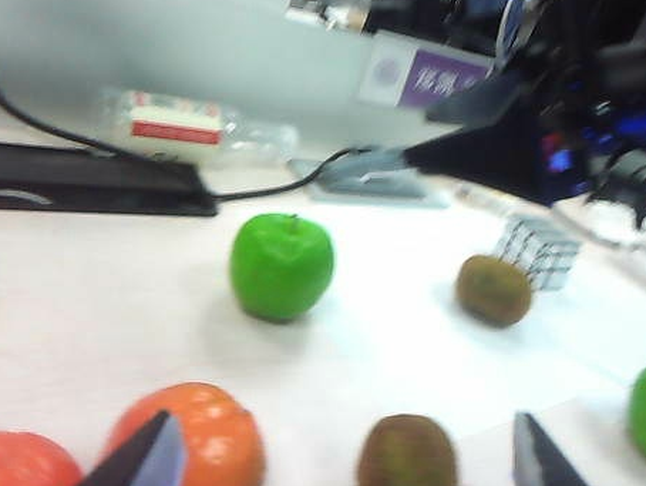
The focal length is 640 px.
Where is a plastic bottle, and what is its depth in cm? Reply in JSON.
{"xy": [161, 126], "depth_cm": 61.5}
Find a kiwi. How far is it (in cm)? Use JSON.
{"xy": [409, 463], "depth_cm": 34.3}
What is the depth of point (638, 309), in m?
0.707
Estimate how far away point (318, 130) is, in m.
0.775
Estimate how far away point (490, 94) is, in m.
0.412
